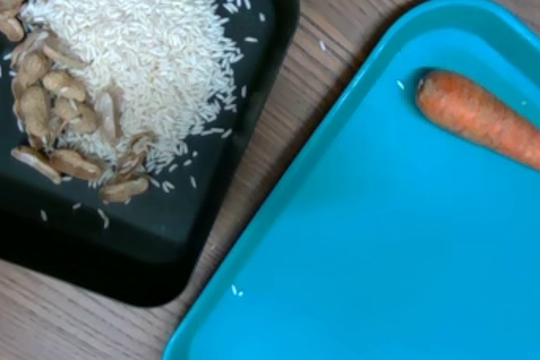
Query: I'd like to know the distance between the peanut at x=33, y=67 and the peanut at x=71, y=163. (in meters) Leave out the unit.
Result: 0.052
